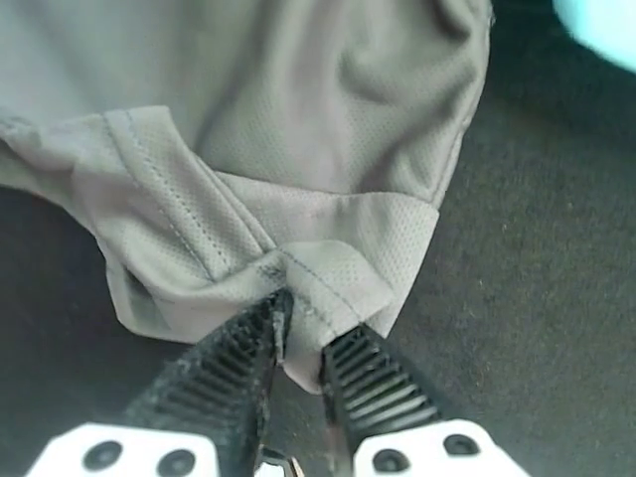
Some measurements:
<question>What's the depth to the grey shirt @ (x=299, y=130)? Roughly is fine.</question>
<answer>About 16 cm.</answer>
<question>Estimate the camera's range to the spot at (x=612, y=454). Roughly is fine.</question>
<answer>About 22 cm.</answer>
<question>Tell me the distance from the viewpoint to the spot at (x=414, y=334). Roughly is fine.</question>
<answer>About 20 cm.</answer>
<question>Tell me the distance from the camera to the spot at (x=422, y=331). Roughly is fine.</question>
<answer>About 20 cm.</answer>
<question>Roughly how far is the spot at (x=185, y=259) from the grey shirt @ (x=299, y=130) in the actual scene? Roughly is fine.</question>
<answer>About 6 cm.</answer>
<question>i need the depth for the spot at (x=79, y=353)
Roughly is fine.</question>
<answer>About 20 cm.</answer>
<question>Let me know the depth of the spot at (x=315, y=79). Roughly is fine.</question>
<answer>About 16 cm.</answer>
